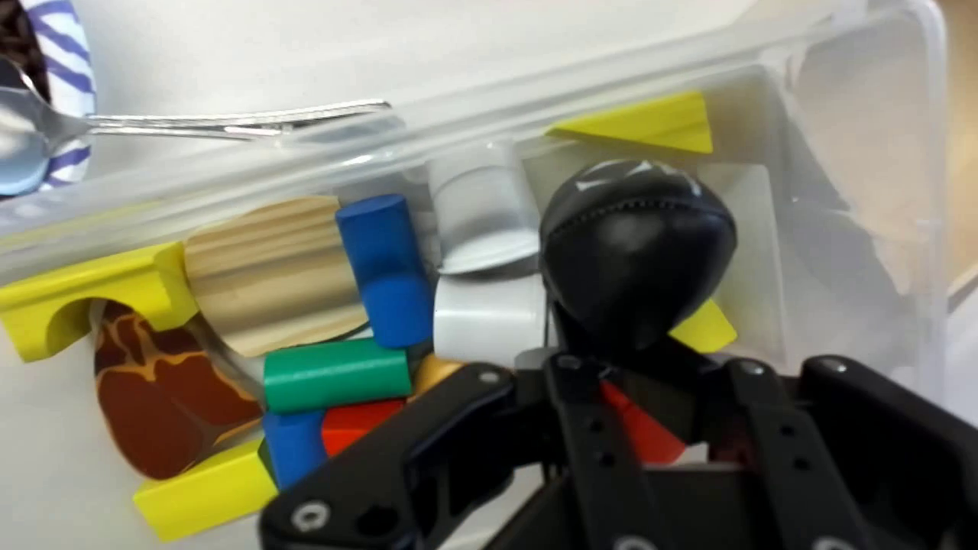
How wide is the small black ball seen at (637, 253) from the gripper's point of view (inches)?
Around 1.8 in across.
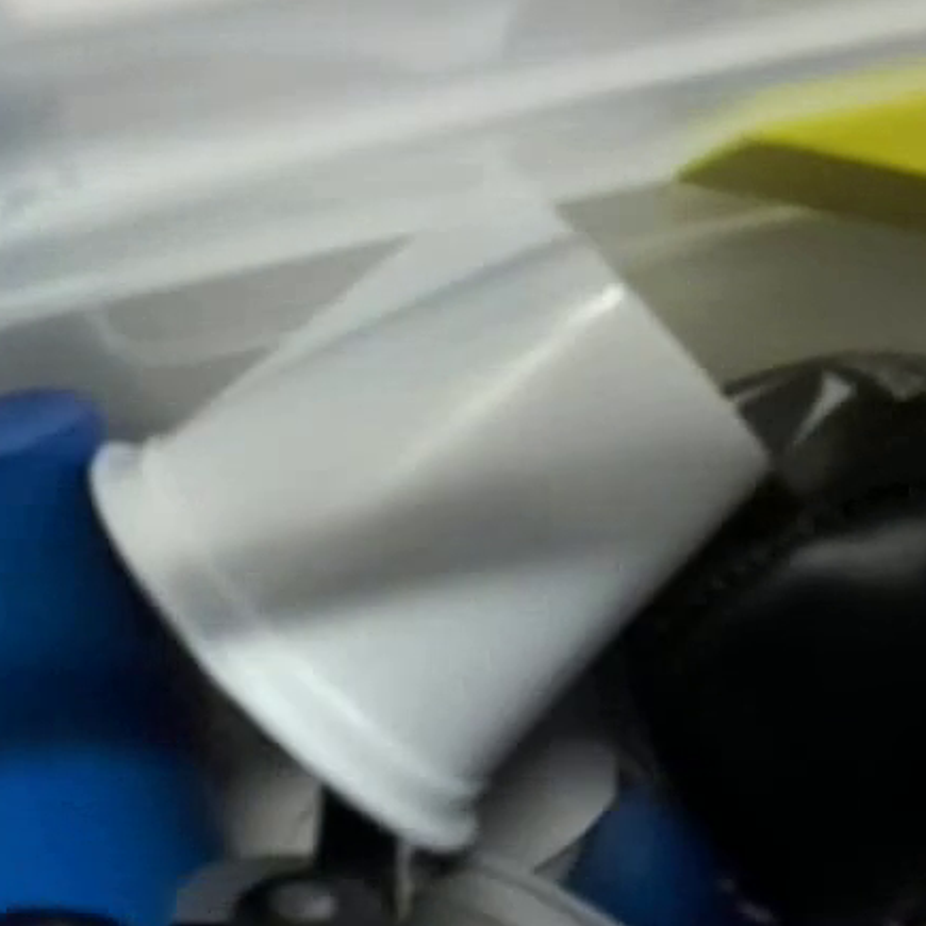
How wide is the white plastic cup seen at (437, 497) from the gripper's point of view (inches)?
Around 1.9 in across.
